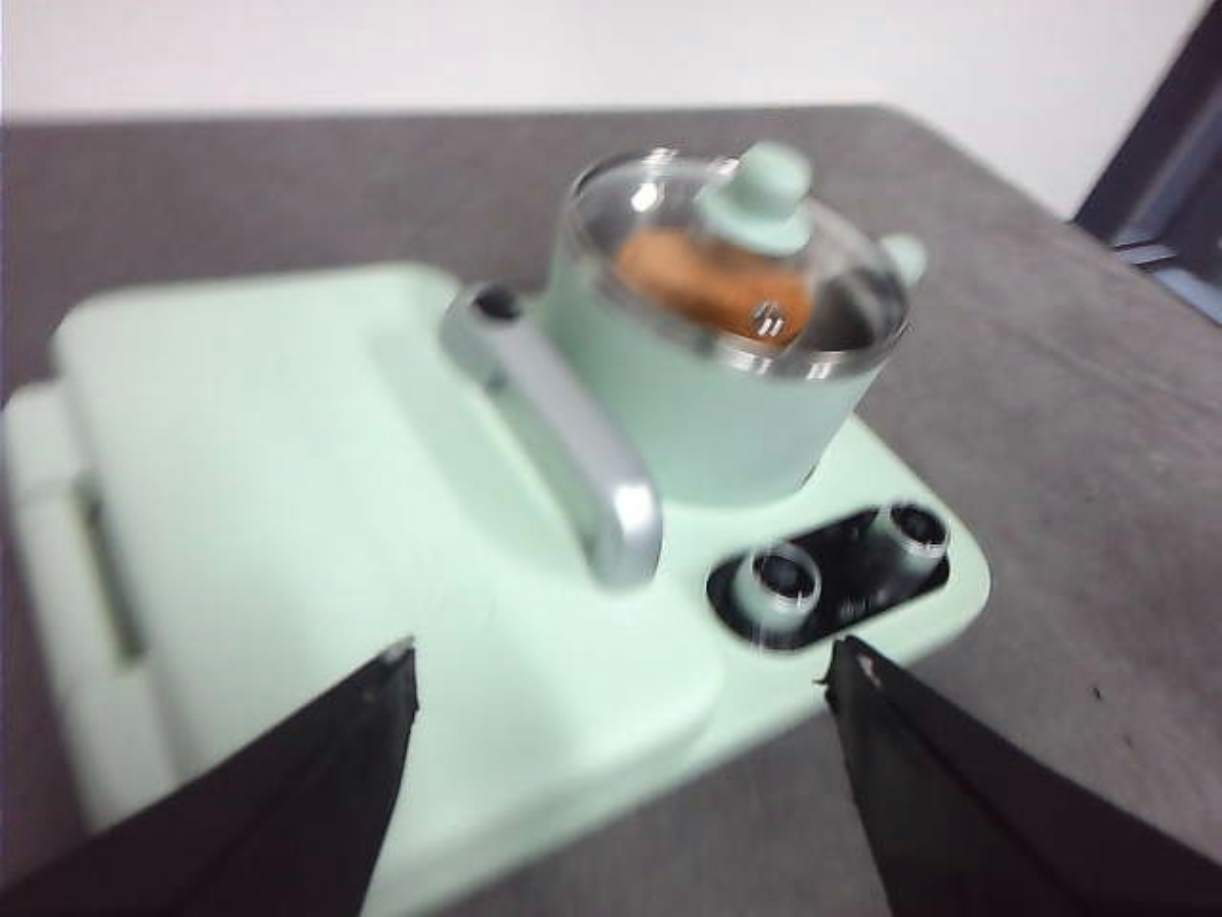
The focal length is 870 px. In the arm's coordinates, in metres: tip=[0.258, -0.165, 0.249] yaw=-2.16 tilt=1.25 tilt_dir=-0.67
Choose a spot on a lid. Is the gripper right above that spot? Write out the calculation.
Lid: at (718, 253)
Where the gripper would land: below the picture
Offset right in the picture ≈ 0.053 m
Offset up in the picture ≈ 0.264 m
Picture right, in the arm's axes = (cos(yaw), sin(yaw)) = (cos(-2.16), sin(-2.16)) = (-0.556, -0.831)
Picture up, in the arm's axes = (-sin(yaw), cos(yaw)) = (0.831, -0.556)
Move = offset right · picture right + offset up · picture up = 0.053 · (-0.556, -0.831) + 0.264 · (0.831, -0.556) = (0.190, -0.191) m
New position = tip + move = (0.258, -0.165) + (0.190, -0.191) = (0.448, -0.356) m
Distance to move = √(0.190² + (-0.191)²) = 0.269 m
Lined up (within 0.02 m)? 0.269 ≥ 0.02, so no
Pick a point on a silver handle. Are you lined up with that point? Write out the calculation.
Silver handle: at (596, 472)
Where the gripper would land: below the picture
Offset right in the picture ≈ 0.009 m
Offset up in the picture ≈ 0.143 m
Picture right, in the arm's axes = (cos(yaw), sin(yaw)) = (cos(-2.16), sin(-2.16)) = (-0.556, -0.831)
Picture up, in the arm's axes = (-sin(yaw), cos(yaw)) = (0.831, -0.556)
Move = offset right · picture right + offset up · picture up = 0.009 · (-0.556, -0.831) + 0.143 · (0.831, -0.556) = (0.114, -0.087) m
New position = tip + move = (0.258, -0.165) + (0.114, -0.087) = (0.372, -0.252) m
Distance to move = √(0.114² + (-0.087)²) = 0.143 m
Lined up (within 0.02 m)? 0.143 ≥ 0.02, so no
